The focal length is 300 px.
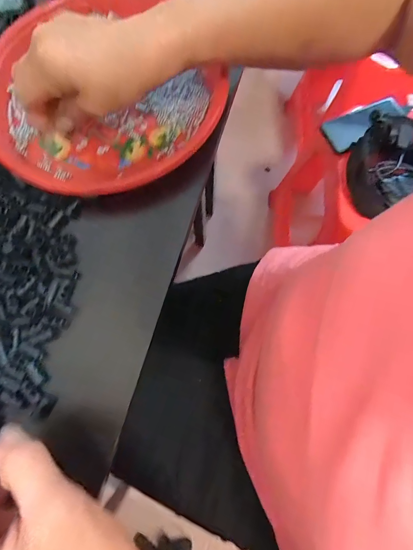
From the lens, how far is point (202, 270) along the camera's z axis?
4.048 feet

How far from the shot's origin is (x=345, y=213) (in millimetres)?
614

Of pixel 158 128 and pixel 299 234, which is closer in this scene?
pixel 158 128

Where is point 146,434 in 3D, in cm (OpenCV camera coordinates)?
(-7.1, 18.8, 36.7)

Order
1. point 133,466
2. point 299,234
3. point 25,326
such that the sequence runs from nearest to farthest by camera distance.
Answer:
point 25,326 < point 133,466 < point 299,234

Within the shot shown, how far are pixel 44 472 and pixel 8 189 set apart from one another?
0.229 metres

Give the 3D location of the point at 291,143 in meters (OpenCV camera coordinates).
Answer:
(0.320, -0.500, 1.129)

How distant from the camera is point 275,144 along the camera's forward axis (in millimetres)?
1128

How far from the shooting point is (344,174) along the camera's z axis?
0.591 metres

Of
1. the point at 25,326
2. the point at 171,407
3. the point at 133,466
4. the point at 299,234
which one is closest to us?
the point at 25,326

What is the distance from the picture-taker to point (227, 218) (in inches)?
47.56

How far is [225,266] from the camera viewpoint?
126.5cm

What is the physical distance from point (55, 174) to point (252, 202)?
99.6 cm

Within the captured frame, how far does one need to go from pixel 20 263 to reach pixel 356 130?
0.645m

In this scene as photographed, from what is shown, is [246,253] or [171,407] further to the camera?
[246,253]

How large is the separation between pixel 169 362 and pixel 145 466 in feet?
0.383

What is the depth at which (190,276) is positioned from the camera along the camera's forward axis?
3.989ft

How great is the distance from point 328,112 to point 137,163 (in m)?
0.939

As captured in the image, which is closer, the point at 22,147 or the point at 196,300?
the point at 22,147

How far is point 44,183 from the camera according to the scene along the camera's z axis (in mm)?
257

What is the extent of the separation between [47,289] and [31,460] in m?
0.127

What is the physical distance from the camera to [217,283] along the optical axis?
1.546 feet

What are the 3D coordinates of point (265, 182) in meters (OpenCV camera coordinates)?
(0.237, -0.373, 1.197)
